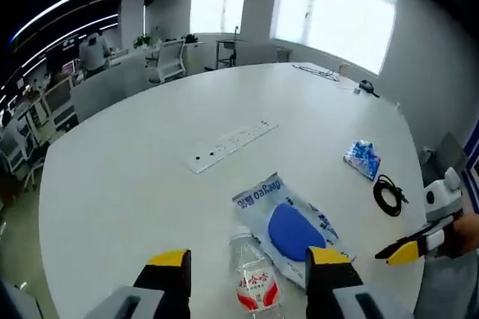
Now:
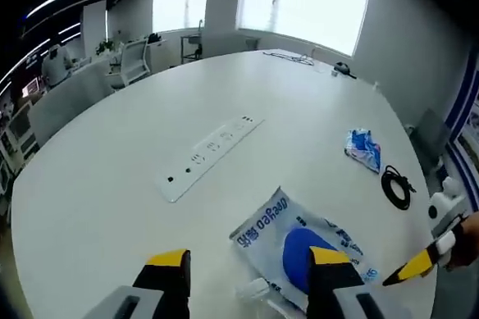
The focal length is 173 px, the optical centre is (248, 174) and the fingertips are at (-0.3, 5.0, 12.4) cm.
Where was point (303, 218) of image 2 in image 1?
[291, 199]
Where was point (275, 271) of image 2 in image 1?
[261, 229]
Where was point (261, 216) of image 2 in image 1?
[258, 189]
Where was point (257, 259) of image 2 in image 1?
[249, 218]
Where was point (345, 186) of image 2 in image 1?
[336, 185]
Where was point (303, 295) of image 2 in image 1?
[281, 257]
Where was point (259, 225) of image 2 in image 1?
[256, 196]
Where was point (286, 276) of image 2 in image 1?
[268, 236]
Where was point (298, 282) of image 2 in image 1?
[278, 243]
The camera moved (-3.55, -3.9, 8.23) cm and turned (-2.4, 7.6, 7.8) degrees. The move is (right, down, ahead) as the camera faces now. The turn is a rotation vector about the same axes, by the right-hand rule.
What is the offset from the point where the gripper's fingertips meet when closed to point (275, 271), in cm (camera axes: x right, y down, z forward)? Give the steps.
In image 1: (261, 229)
Lens distortion: too large to triangulate
Depth by eye ≈ 17.7 cm
Right of the camera ≈ 3.2 cm
Down from the camera ≈ 11.2 cm
Offset = (right, down, depth) - fingertips = (3.2, 11.2, 17.7) - (-0.3, 5.0, 12.4) = (3.5, 6.2, 5.3) cm
If I closed now, would that point be between the fingertips? no
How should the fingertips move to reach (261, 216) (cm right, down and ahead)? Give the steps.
In image 1: (258, 189)
Lens distortion: small
With the camera's turn undone = (258, 189) rotated by (2.4, -7.6, -7.8) degrees = (237, 182)
Shift in y = 182 - 216 = -34 px
Pixels from centre = 182 - 174 = 8 px
Depth = (focal length * move down - pixels from centre * move ahead) / shift = (173 * (-3.9) - 8 * 8.23) / (-34) = (-674.7 - 65.84) / (-34) = -740.54 / (-34) = 21.8 cm
Right of the camera = (x - centre x) * depth / focal length = (261 - 248) * 21.8 / 173 = 1.6 cm
Down from the camera = (y - centre y) * depth / focal length = (216 - 174) * 21.8 / 173 = 5.3 cm
Offset = (right, down, depth) - fingertips = (1.6, 5.3, 21.8) - (-0.3, 5.0, 12.4) = (1.9, 0.3, 9.4) cm
If I closed now, would that point be between the fingertips? no
